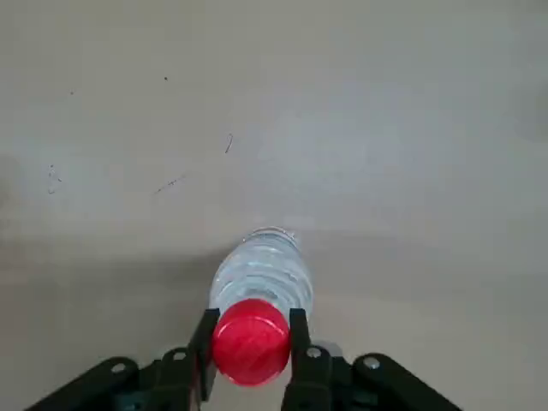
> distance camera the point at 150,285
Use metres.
0.357 metres
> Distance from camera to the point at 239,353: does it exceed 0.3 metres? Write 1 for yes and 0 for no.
0
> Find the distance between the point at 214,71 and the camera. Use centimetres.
35.4 centimetres
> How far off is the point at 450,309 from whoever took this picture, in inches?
13.8 inches
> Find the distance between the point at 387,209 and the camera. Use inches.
13.8 inches
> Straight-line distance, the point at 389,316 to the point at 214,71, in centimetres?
32.1 centimetres
